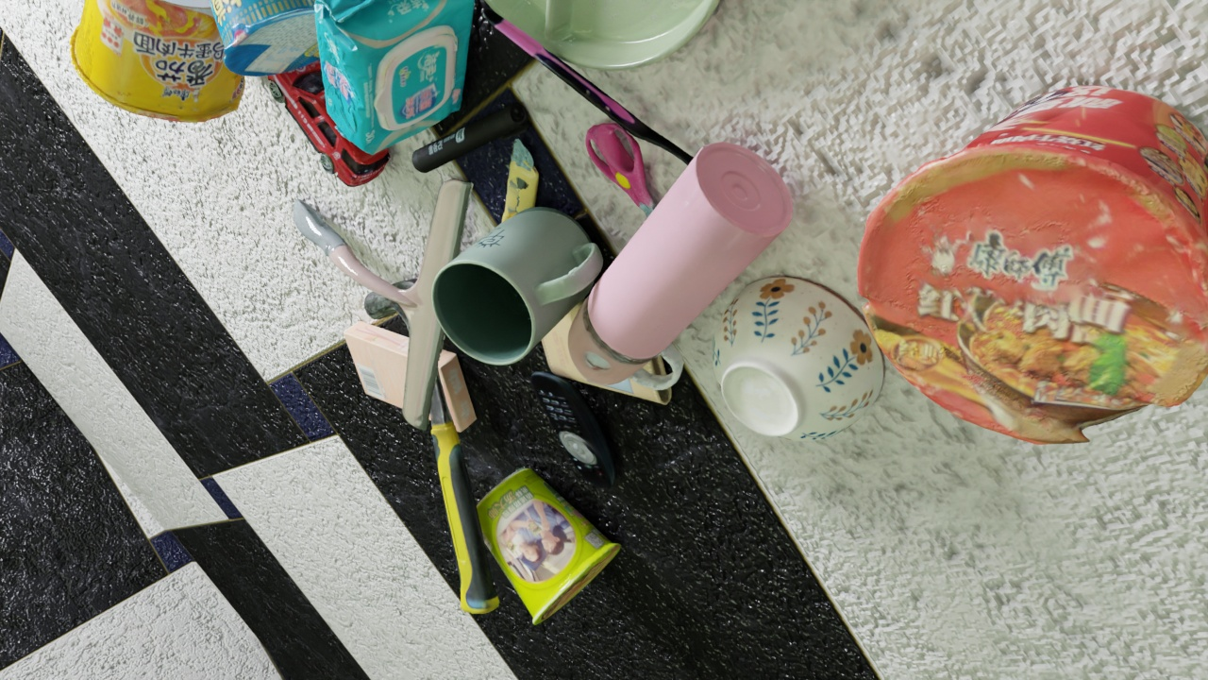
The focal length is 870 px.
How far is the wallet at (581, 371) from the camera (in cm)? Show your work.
Edges: (556, 325), (669, 403)
Physical size across the line of sight ≈ 10.9 cm
Size in pixels = √((669 - 556)² + (403 - 325)²) = 137 px
Distance from the camera = focal length · physical size / size in pixels = 870 · 10.9 / 137 = 69.2 cm
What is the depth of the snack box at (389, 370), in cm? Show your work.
Edges: (348, 349), (470, 398)
Physical size across the line of sight ≈ 13.8 cm
Size in pixels = √((470 - 348)² + (398 - 349)²) = 131 px
Distance from the camera = focal length · physical size / size in pixels = 870 · 13.8 / 131 = 91.6 cm
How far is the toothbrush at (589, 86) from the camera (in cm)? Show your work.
Edges: (480, 10), (686, 163)
Physical size across the line of sight ≈ 15.9 cm
Size in pixels = √((686 - 480)² + (163 - 10)²) = 257 px
Distance from the camera = focal length · physical size / size in pixels = 870 · 15.9 / 257 = 53.8 cm
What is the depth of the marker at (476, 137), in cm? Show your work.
Edges: (414, 166), (526, 111)
Physical size across the line of sight ≈ 9.4 cm
Size in pixels = √((526 - 414)² + (166 - 111)²) = 125 px
Distance from the camera = focal length · physical size / size in pixels = 870 · 9.4 / 125 = 65.4 cm
